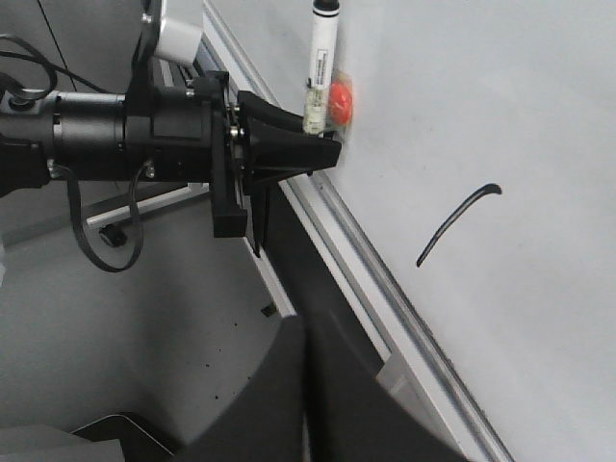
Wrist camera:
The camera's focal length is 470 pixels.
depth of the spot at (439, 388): 0.345 metres
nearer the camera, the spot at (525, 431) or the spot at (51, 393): The spot at (525, 431)
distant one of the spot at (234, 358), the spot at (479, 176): The spot at (234, 358)
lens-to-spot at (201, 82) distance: 0.308 metres
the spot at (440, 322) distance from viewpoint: 0.302 metres
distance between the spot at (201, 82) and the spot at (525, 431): 0.282 metres
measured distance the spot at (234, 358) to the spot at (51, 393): 0.400 metres
